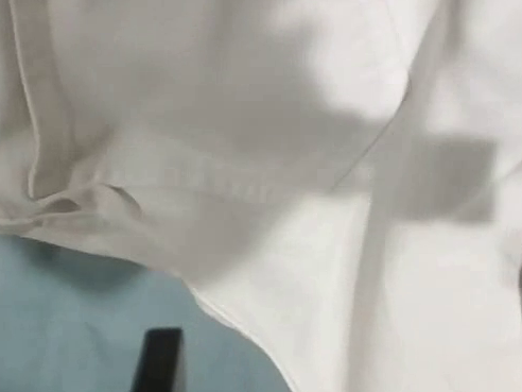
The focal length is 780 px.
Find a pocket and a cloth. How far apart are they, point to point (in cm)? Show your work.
Pocket: pixel (213, 70), depth: about 30.5 cm
Cloth: pixel (341, 105), depth: about 30.8 cm
Offset across the image: about 5.2 cm
Depth offset = 30.8 - 30.5 = 0.3 cm
Straight-line distance = sqrt(offset across the image^2 + depth offset^2) = sqrt(5.2^2 + 0.3^2) = 5.2 cm
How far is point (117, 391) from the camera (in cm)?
43.7
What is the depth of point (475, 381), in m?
0.309
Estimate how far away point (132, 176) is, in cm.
33.2
